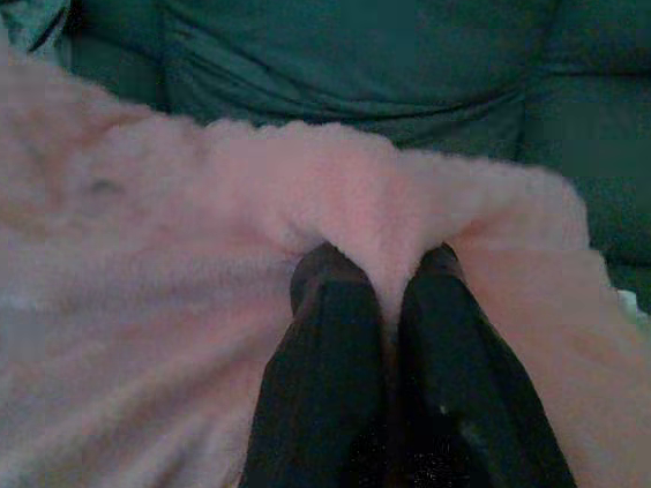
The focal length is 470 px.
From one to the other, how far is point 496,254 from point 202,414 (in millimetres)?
82

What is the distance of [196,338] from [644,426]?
8.8cm

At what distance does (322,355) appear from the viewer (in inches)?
2.48

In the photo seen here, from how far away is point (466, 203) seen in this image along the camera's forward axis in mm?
125

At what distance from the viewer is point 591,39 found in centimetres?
51.6

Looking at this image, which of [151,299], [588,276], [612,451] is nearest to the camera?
[612,451]

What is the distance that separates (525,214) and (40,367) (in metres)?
0.128

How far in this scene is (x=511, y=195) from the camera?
139 millimetres

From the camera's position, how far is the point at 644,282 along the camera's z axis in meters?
0.546

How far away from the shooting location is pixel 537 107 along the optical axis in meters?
0.562

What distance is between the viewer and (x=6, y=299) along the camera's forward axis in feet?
0.312

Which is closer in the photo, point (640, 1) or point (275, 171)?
point (275, 171)

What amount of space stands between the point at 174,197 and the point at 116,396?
0.054 meters

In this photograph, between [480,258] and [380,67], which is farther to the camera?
[380,67]

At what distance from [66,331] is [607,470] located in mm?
101

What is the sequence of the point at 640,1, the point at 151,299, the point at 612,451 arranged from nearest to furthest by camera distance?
the point at 612,451, the point at 151,299, the point at 640,1

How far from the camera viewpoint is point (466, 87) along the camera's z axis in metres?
0.528

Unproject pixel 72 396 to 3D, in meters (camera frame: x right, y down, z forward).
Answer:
(-0.047, 0.028, 0.089)

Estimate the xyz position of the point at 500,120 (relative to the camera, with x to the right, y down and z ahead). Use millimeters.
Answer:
(216, -153, 562)

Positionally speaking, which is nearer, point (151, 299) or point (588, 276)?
point (151, 299)

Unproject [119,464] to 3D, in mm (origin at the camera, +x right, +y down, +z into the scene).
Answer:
(-36, 38, 83)

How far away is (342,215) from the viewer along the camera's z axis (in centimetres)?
8.6

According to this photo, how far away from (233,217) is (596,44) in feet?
1.878
